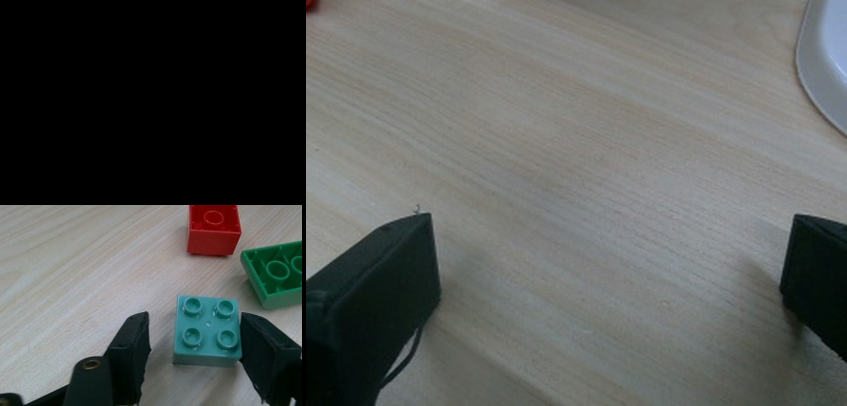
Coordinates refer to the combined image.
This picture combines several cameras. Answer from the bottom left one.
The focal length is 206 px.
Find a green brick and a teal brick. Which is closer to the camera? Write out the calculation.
Green brick: pixel (291, 273), depth ≈ 11.8 cm
Teal brick: pixel (207, 332), depth ≈ 9.2 cm
Comparison: 9.2 < 11.8
Answer: teal brick
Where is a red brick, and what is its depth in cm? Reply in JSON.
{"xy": [214, 229], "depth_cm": 13.2}
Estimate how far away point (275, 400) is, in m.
0.072
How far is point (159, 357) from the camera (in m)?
0.112
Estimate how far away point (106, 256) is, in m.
0.141
